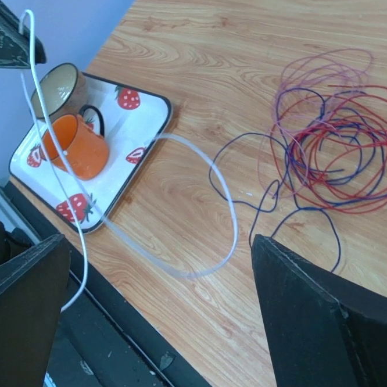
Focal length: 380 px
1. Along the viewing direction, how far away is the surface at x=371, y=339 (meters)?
About 0.065 m.
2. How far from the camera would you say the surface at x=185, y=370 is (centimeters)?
About 44.8 cm.
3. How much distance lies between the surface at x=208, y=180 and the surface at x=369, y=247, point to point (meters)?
About 0.221 m.
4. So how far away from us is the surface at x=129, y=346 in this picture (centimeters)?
About 48.2 cm.
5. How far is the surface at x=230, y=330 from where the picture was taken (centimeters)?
About 43.2 cm.
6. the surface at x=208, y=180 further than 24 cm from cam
Yes.
